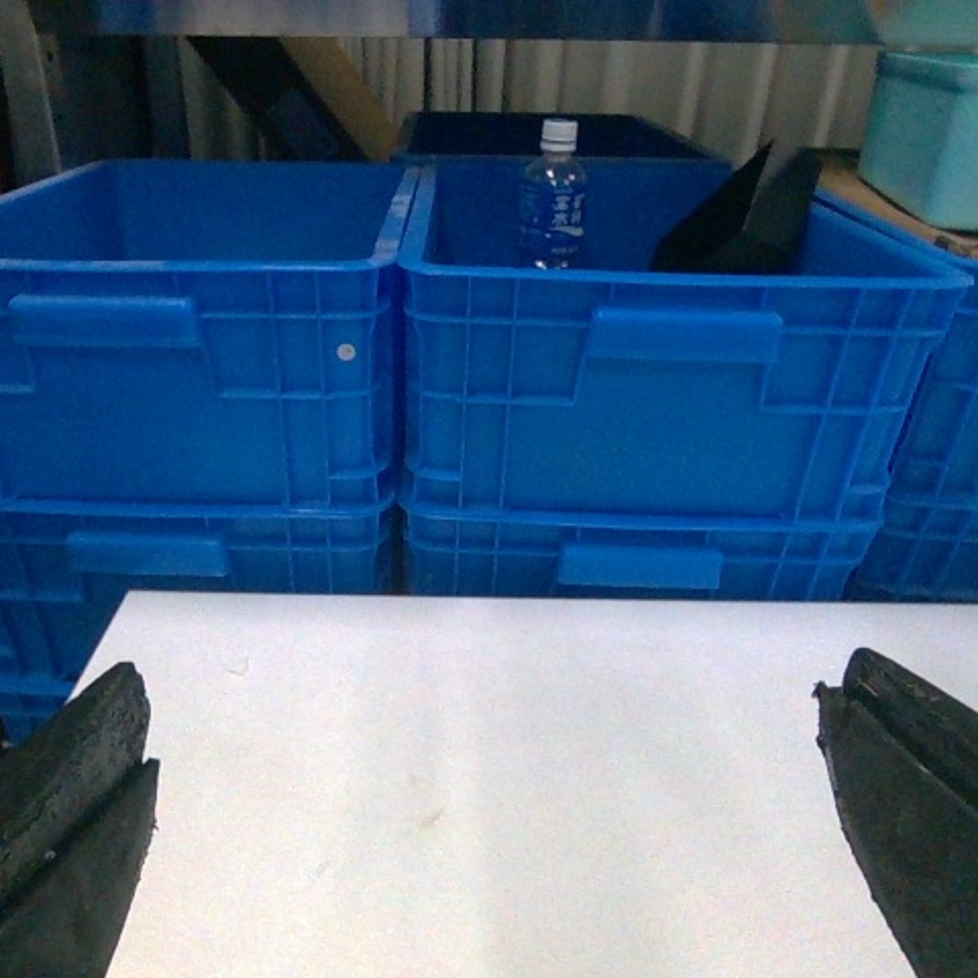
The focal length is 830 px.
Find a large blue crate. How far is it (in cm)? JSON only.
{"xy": [610, 386], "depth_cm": 47.6}
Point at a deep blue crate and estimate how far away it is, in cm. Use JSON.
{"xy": [465, 551], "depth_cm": 53.9}
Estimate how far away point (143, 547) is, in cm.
52.4
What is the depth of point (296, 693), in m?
0.459
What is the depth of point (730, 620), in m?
0.515
